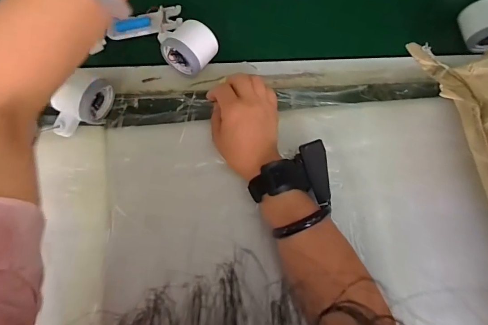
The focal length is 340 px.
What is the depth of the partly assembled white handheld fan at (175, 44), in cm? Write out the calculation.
Edge pixels: (114, 21), (206, 66)
Physical size ≈ 13.8 cm
Size in pixels = sqrt((206 - 114)^2 + (66 - 21)^2) = 102 px
Distance = focal length * physical size / size in pixels = 340 * 13.8 / 102 = 46.0 cm
